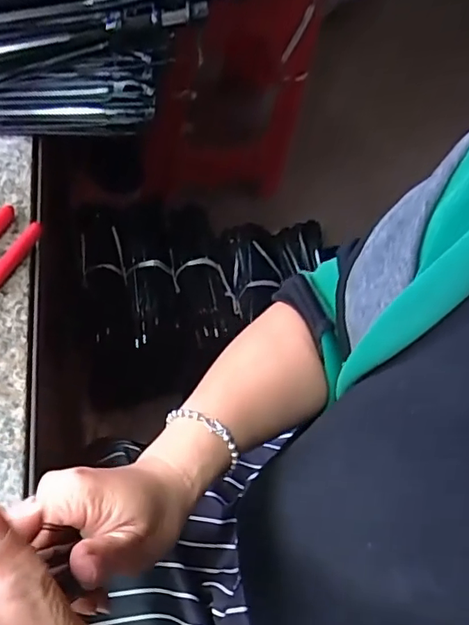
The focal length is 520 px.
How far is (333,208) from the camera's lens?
174.0 centimetres

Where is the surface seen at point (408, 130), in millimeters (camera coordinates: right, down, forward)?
(469, -479, 1878)

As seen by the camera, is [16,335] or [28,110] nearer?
[16,335]

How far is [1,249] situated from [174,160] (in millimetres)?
1017

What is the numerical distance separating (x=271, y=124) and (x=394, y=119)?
0.45m

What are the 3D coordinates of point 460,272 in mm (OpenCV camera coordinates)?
(100, -11, 284)

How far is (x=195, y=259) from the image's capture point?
3.638 ft

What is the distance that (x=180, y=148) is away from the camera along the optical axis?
4.477 feet

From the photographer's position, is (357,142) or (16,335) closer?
(16,335)

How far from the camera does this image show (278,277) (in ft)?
4.01

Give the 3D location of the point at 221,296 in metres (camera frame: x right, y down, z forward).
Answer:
(-0.037, -0.018, 1.146)

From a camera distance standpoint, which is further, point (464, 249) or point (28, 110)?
point (28, 110)

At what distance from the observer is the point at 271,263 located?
1225 mm

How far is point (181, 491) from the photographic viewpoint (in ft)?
0.90

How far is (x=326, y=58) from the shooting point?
1.69m

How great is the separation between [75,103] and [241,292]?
0.78 metres

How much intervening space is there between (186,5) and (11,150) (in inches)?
6.58

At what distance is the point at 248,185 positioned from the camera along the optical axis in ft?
5.08

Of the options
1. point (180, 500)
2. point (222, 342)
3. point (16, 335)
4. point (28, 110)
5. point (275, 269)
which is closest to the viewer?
point (180, 500)

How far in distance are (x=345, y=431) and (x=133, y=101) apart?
0.30 m

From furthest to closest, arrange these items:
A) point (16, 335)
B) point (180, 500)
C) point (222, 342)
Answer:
point (222, 342) > point (16, 335) > point (180, 500)

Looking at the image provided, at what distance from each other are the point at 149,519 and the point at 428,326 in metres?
0.17

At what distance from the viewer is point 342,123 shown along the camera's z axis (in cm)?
164.9
